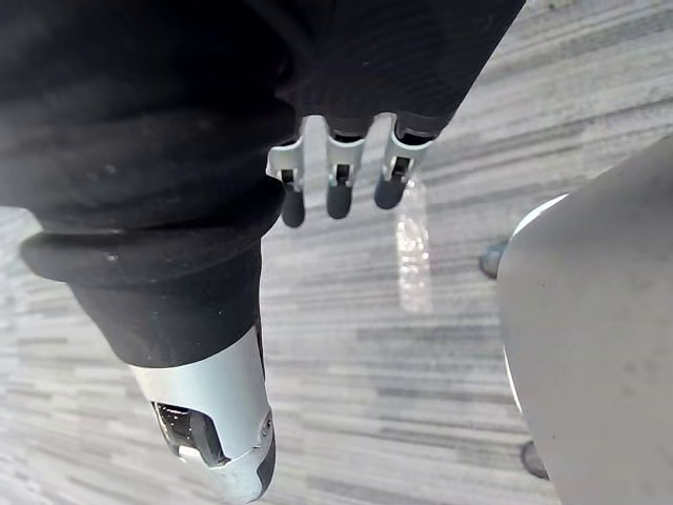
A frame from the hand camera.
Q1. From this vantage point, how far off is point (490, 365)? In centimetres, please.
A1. 51.7 centimetres

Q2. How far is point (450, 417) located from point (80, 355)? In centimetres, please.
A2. 104.8 centimetres

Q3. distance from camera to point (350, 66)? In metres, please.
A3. 0.080 metres

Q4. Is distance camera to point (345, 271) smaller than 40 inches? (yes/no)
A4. Yes

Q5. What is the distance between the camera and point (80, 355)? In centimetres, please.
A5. 95.8 centimetres

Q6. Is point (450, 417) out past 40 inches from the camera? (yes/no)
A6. No

